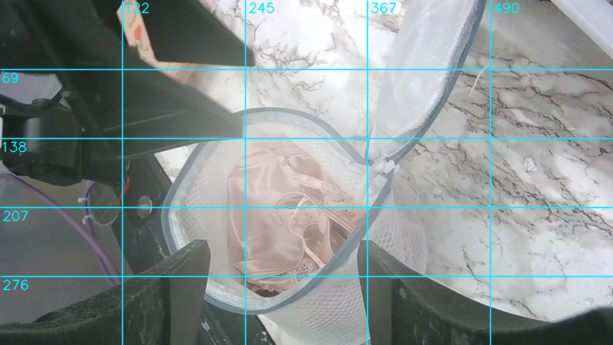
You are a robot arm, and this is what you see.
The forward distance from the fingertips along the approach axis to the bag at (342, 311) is 1.0 cm.
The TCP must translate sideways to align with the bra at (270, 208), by 1.4 cm left.
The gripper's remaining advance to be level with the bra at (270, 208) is 10.4 cm.
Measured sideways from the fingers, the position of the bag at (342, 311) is 3.5 cm right.
